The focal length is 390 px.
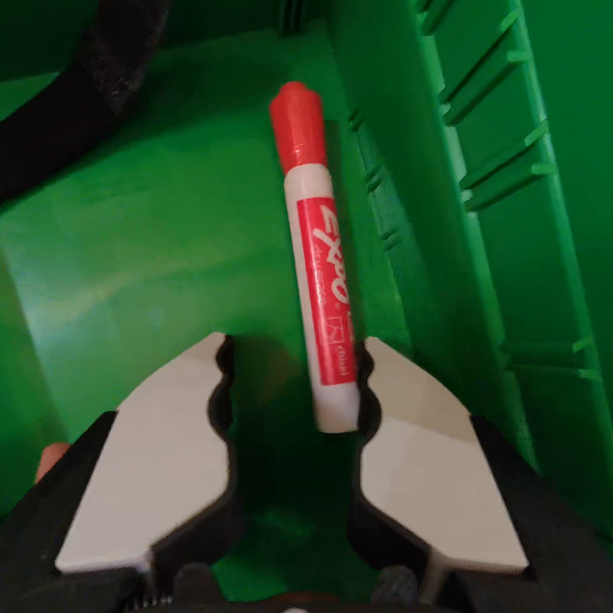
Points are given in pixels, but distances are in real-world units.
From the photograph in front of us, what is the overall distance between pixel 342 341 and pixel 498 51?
0.270 feet

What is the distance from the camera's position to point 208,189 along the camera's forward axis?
153 millimetres

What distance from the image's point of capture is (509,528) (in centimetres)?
6.2

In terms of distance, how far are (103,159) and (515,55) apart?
0.420ft

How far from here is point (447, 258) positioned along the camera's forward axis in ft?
0.412

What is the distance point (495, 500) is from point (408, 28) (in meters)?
0.121

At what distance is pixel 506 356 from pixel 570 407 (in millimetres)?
22

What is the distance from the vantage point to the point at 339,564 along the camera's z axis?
5.80 inches

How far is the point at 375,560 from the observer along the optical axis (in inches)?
2.67

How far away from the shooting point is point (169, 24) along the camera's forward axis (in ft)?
0.475

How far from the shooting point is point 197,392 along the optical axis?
9.6 centimetres

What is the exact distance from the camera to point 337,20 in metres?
0.157

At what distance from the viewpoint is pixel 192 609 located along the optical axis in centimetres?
4.6

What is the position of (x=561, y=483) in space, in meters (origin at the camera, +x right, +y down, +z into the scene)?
(0.071, 0.050, 0.102)

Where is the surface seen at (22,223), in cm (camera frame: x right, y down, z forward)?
(-9.8, -2.7, 14.1)

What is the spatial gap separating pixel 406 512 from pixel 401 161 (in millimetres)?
111

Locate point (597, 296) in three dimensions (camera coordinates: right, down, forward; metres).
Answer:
(0.062, -0.001, 0.085)
